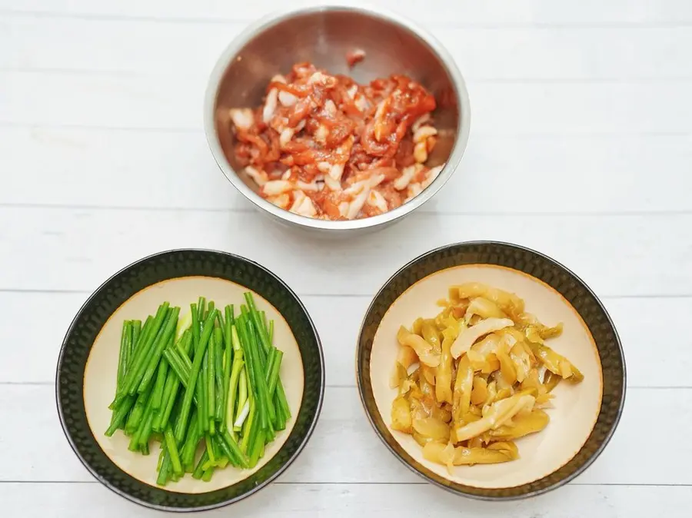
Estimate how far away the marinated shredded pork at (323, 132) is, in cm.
41.7
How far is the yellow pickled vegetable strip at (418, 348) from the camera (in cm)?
35.3
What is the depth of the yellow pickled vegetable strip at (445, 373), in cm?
34.1
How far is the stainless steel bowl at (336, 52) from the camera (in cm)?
42.5
